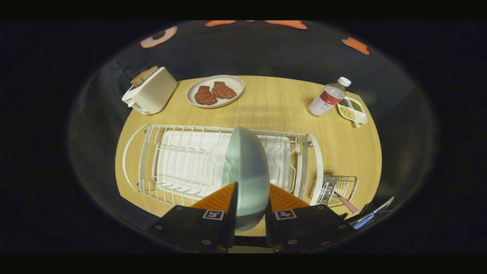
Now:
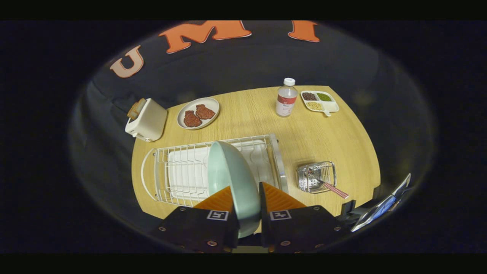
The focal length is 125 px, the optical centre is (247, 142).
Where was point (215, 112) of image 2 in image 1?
[237, 93]
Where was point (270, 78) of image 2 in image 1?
[307, 73]
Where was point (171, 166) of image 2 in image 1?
[164, 150]
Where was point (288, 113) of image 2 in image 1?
[322, 114]
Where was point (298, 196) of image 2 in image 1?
hidden
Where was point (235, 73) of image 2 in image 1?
[270, 55]
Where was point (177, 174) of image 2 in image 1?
[171, 160]
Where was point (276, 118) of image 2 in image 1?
[306, 116]
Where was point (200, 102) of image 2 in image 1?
[220, 79]
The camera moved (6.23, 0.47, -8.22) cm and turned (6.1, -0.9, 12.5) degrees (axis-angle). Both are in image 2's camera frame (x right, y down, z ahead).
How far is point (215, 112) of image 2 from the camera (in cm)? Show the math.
Match in image 1: (237, 93)
Lens distortion: too large to triangulate
Depth by eye ~ 46.3 cm
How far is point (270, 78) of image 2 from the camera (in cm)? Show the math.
Match in image 1: (307, 73)
Lens distortion: too large to triangulate
Depth by eye ~ 49.8 cm
